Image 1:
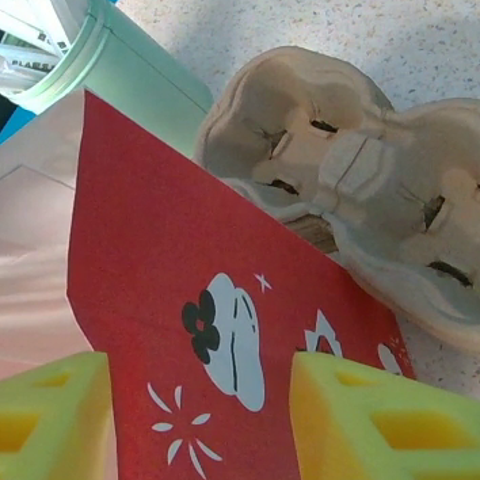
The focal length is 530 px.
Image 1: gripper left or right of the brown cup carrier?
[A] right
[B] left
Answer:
[B] left
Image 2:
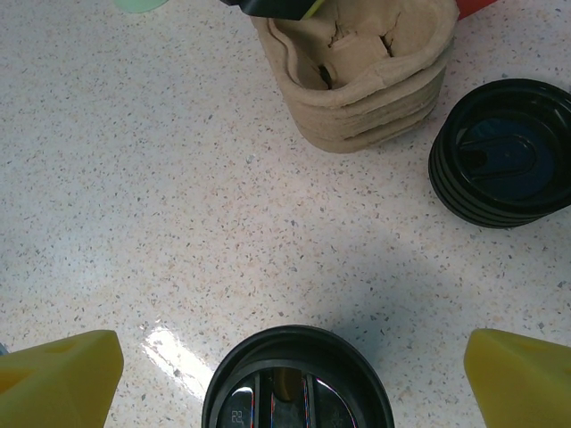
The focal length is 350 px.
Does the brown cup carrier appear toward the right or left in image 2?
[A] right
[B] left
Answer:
[A] right
